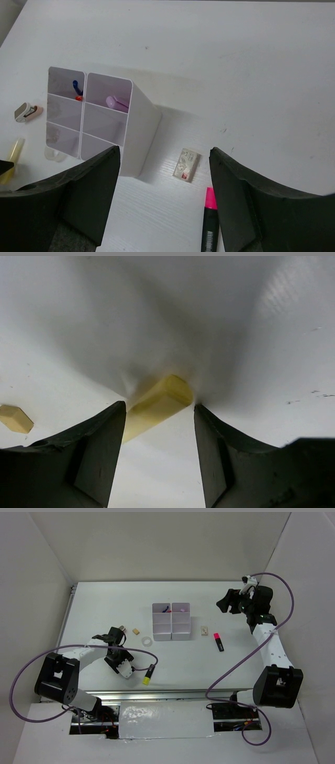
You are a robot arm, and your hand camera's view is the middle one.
How long is a straight line from the fingertips to the pale yellow stick at column 157, row 404 in cm? 2.1 centimetres
